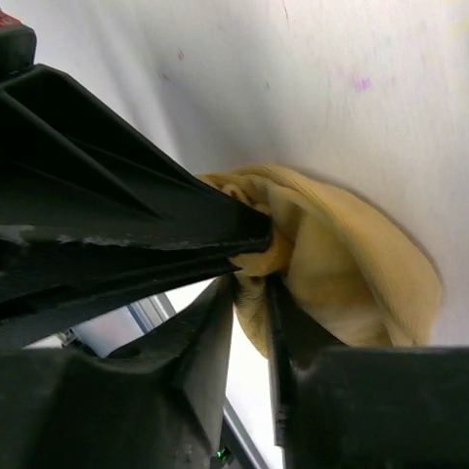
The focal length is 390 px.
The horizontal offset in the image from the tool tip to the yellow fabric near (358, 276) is 3.3 cm right.
